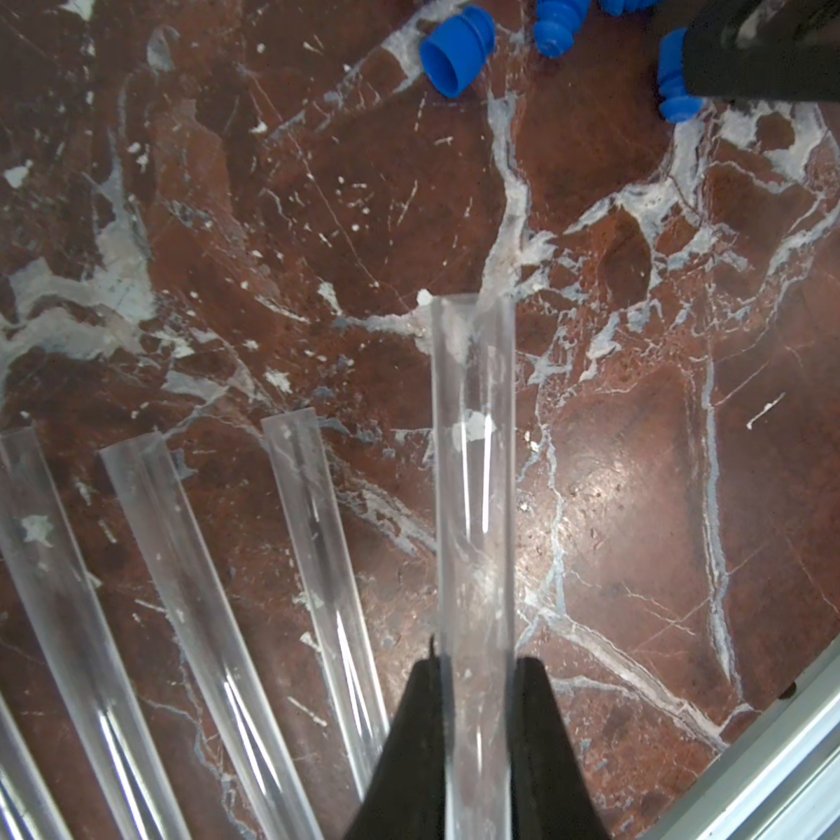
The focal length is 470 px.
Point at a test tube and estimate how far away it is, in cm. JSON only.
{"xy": [140, 465], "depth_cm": 14.2}
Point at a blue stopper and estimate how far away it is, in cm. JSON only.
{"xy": [457, 47], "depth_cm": 13.1}
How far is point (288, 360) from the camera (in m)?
0.147
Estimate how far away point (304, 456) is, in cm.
14.7
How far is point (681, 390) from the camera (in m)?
0.164
